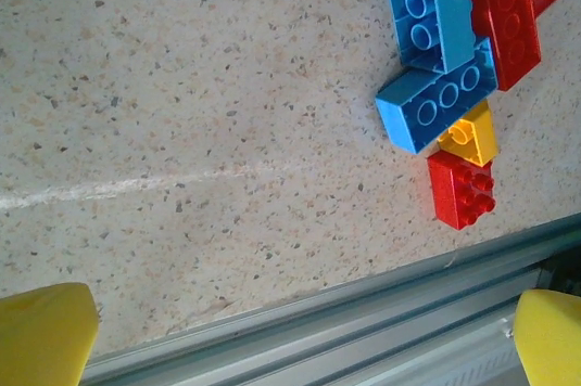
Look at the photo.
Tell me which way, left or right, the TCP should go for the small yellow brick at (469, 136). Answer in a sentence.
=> The small yellow brick at (469, 136) is positioned to the gripper's right.
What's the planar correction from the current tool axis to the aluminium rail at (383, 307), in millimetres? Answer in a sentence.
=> Move the gripper 55 millimetres to the right and 151 millimetres down.
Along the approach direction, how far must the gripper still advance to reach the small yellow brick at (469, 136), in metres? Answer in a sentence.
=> Along the gripper's pointing direction, the small yellow brick at (469, 136) lies ahead of the fingertips by 0.144 metres.
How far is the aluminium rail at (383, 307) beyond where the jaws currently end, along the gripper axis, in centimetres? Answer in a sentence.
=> Measured along the approach axis, the fingertips are short of the aluminium rail at (383, 307) by 14.2 centimetres.
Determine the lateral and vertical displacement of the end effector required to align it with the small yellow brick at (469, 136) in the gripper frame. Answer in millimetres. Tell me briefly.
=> Go 90 millimetres to the right and 23 millimetres down.
